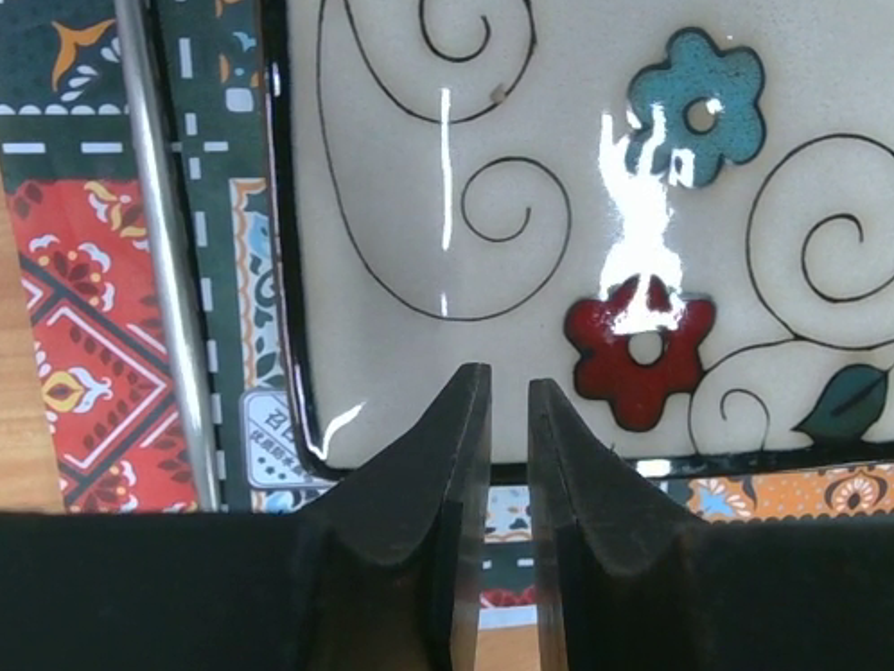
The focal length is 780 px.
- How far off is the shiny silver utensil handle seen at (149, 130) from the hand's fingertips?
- 9.6cm
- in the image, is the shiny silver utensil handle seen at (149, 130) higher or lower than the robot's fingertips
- higher
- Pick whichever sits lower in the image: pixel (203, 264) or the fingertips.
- the fingertips
